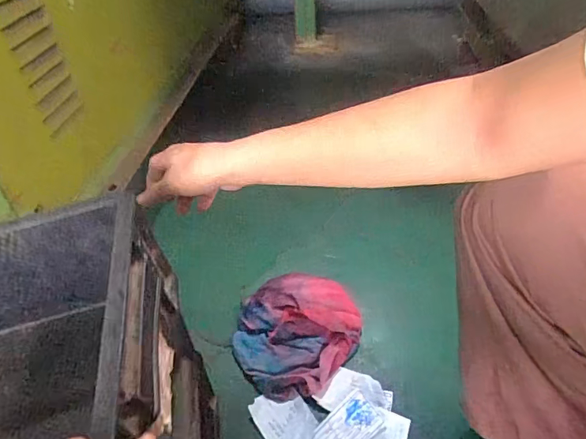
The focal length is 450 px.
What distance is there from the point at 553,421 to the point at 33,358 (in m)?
0.494

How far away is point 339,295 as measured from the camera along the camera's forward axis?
27.69 inches

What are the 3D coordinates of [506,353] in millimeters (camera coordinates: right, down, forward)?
(211, 132, 440)

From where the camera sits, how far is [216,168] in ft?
1.337

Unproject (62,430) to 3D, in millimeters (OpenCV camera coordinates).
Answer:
(-184, 169, 355)

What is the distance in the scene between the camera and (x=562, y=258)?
1.106ft

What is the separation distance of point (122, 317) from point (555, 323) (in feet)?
1.076

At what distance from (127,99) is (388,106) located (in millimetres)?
720

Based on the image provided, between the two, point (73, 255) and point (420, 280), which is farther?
point (420, 280)

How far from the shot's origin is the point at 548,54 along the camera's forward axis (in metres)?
0.285

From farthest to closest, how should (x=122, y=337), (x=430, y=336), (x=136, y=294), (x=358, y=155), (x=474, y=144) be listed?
(x=430, y=336)
(x=358, y=155)
(x=474, y=144)
(x=136, y=294)
(x=122, y=337)

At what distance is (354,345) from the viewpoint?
66.4cm

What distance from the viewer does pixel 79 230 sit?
1.193 feet

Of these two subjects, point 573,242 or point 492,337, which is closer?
point 573,242

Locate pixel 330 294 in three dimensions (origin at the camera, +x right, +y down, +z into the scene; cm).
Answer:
(5.9, 11.7, 69.7)

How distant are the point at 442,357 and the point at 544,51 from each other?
1.568 feet

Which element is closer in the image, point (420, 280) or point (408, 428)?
point (408, 428)

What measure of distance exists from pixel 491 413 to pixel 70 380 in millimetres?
417

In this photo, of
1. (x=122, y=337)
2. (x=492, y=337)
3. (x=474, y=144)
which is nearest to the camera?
(x=122, y=337)

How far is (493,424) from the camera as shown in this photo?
48.1 centimetres

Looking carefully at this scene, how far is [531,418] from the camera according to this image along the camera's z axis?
445 mm

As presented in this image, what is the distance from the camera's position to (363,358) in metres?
0.654

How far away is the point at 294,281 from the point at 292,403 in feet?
0.606
